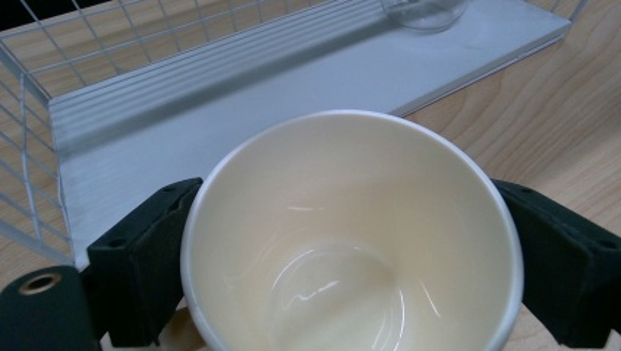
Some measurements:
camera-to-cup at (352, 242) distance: 12.7 centimeters.
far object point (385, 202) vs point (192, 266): Point (385, 202).
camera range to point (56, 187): 20.4 centimeters.
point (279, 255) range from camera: 11.5 centimeters.
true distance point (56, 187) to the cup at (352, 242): 19.7 centimeters.
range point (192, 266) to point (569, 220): 8.5 centimeters.
